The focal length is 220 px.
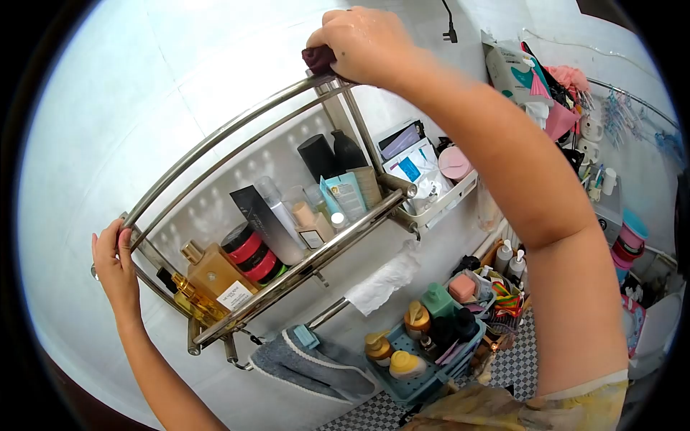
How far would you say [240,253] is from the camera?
28.7cm

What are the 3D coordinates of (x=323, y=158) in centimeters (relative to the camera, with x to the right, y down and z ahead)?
(-5.6, -11.0, 35.7)

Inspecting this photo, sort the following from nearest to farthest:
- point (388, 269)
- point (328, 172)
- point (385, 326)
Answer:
1. point (328, 172)
2. point (388, 269)
3. point (385, 326)

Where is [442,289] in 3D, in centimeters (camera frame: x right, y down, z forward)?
(21.8, 16.6, 51.7)

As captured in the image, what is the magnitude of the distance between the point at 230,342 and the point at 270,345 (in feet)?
0.339

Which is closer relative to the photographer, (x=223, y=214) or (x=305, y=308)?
(x=223, y=214)

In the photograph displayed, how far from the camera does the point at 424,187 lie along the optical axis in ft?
1.302

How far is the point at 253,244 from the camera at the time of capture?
0.298 metres

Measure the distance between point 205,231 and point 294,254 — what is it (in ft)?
0.620

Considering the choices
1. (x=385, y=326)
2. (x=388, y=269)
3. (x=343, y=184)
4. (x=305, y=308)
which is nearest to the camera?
(x=343, y=184)

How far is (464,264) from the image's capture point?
0.827 m

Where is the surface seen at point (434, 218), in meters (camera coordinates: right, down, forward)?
(0.173, -0.012, 0.472)

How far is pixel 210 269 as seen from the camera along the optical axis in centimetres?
26.0

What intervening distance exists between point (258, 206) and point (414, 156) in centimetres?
34.6

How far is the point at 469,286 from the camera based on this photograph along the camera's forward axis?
64.7 cm

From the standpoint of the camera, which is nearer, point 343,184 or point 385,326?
point 343,184

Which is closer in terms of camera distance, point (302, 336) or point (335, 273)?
point (302, 336)

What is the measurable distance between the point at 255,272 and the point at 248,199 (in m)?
0.116

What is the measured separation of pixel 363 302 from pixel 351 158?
0.263 meters

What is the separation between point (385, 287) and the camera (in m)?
0.422

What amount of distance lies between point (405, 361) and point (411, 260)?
0.281 meters

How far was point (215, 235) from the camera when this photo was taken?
352mm

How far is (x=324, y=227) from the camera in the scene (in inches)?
13.34
